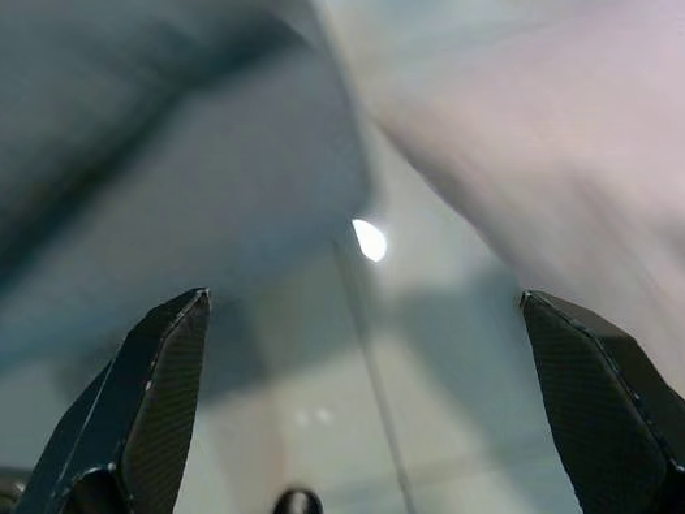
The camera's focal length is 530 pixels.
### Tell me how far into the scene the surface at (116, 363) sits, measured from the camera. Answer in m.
The depth is 0.082m.

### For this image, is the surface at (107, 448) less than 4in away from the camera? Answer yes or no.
Yes.

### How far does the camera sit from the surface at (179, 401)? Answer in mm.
88mm, roughly.

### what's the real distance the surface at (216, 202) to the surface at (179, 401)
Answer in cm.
Somewhere around 30.9cm.

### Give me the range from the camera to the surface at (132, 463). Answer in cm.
Looks like 7.0cm.

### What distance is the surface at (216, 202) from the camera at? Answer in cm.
Looks like 38.3cm.

